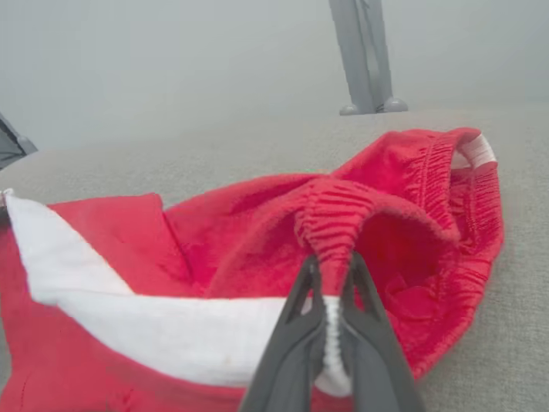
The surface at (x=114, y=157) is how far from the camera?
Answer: About 47.2 cm
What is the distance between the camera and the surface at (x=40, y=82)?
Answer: About 96.9 cm
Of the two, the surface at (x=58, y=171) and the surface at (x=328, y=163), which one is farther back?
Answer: The surface at (x=58, y=171)
